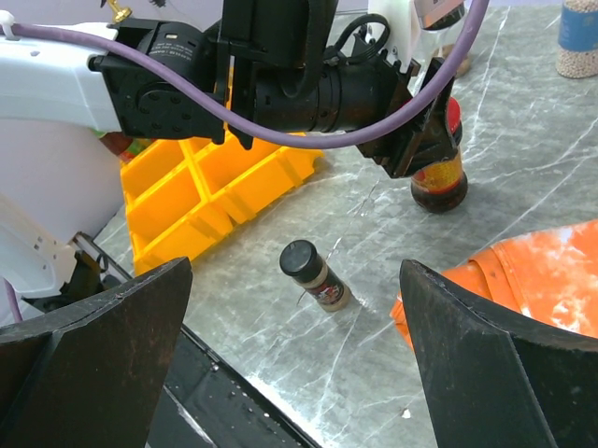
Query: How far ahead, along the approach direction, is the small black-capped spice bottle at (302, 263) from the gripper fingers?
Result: 11.9 cm.
